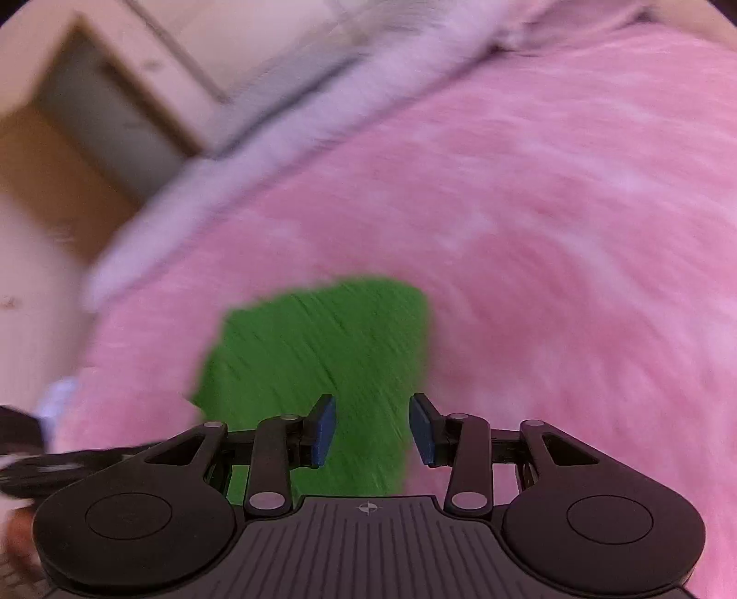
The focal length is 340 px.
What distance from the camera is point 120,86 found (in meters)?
1.926

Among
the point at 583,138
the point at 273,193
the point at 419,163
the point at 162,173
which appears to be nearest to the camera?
the point at 583,138

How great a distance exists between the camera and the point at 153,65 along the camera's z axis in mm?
1305

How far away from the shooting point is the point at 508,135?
35.4 cm

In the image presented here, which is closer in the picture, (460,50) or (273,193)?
(460,50)

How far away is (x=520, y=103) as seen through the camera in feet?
1.248

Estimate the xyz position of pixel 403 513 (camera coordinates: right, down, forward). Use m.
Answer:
(0.006, 0.035, 0.054)

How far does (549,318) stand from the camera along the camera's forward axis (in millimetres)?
202

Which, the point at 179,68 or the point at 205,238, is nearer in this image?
the point at 205,238

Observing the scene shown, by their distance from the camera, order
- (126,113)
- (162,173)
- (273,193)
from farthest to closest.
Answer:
(162,173), (126,113), (273,193)

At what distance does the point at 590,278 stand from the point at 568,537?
0.675 feet

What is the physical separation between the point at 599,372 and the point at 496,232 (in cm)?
15.9

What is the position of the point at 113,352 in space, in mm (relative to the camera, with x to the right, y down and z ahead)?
(-686, 91, 730)

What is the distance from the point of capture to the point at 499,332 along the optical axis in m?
0.218

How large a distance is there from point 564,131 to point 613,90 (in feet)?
0.471

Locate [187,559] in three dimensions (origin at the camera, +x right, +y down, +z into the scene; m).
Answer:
(-0.028, 0.037, 0.038)

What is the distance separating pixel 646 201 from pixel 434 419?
264 millimetres

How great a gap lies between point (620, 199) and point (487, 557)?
296 mm

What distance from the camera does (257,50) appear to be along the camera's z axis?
1.380 meters

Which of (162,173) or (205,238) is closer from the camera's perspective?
(205,238)

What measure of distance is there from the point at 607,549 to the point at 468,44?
0.695m

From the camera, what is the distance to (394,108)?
1.828 feet

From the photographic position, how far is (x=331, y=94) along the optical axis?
55.3cm
